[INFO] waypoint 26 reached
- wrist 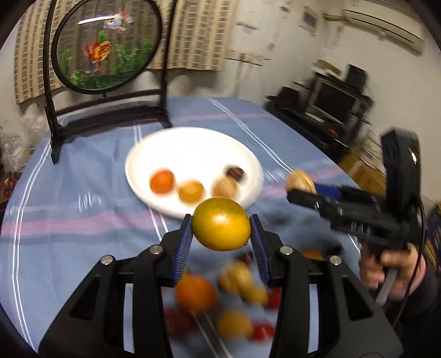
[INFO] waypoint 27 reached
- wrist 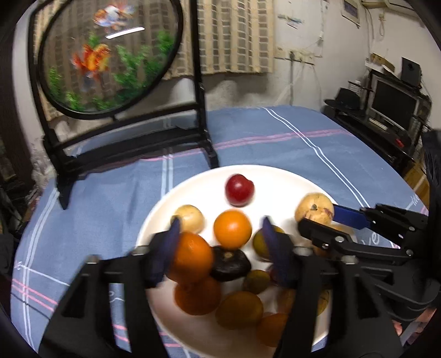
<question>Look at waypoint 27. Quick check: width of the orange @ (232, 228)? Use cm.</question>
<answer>3.6 cm.</answer>
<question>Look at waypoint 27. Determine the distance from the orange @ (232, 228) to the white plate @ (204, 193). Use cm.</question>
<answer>10.2 cm.</answer>
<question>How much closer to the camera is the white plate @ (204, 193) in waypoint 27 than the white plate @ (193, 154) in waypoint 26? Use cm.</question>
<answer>13.4 cm.</answer>
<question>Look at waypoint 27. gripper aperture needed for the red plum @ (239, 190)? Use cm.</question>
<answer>4.0 cm.</answer>
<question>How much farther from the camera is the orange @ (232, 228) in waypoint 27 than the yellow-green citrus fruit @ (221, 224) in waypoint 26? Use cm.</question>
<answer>3.8 cm.</answer>
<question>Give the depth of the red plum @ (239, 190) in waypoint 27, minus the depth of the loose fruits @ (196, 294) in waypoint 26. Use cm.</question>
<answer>7.3 cm.</answer>
